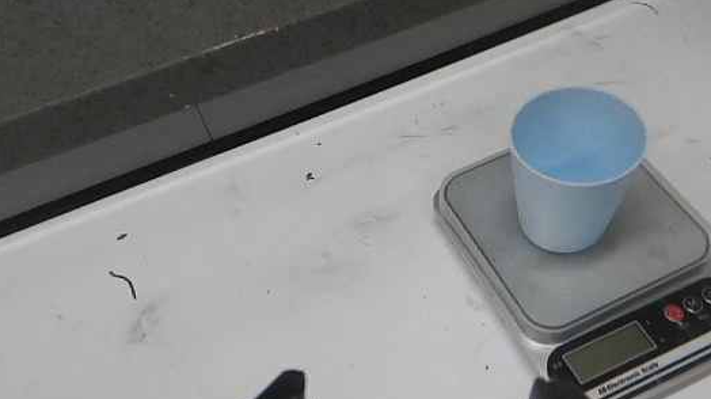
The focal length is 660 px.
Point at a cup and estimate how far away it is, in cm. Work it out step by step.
Pixel: (580, 141)
Endpoints: (578, 87), (578, 250)
Size in pixels = 250 - 87 = 163 px
Physical size: about 9.8 cm
Depth = focal length * physical size / size in pixels = 660 * 9.8 / 163 = 39.7 cm
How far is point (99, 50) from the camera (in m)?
0.48
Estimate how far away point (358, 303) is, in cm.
46.0
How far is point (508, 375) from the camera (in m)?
0.42
